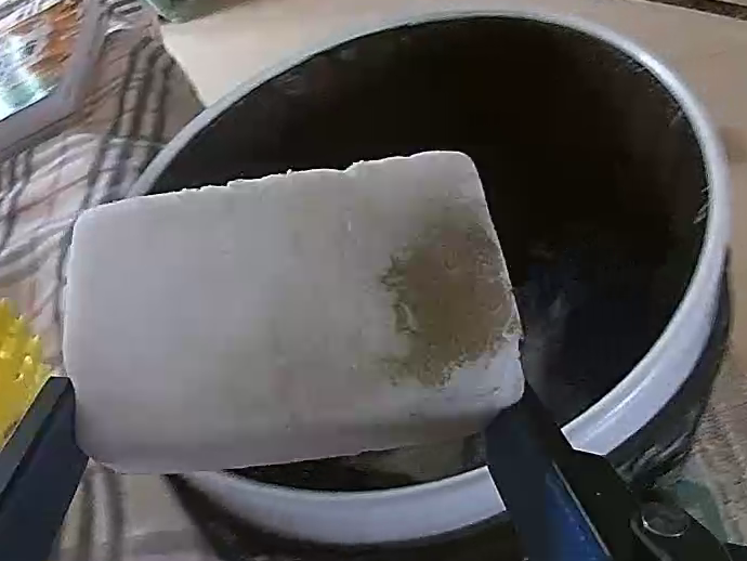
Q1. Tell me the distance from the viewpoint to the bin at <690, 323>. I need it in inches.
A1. It's roughly 5.0 in from the lens.

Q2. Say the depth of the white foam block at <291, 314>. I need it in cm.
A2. Looks like 10.6 cm.

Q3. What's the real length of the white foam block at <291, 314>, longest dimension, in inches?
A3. Maybe 3.0 in.

